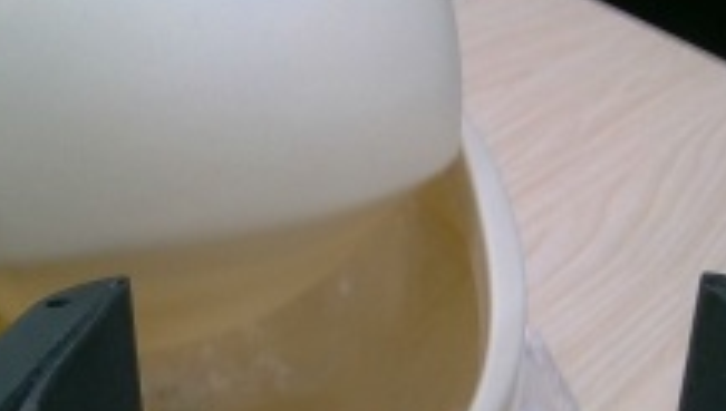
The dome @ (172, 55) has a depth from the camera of 108 millimeters.
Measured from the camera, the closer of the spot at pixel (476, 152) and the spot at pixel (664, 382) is the spot at pixel (476, 152).
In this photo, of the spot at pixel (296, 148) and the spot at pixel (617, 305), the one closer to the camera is the spot at pixel (296, 148).
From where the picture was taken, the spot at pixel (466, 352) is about 146 millimeters away.
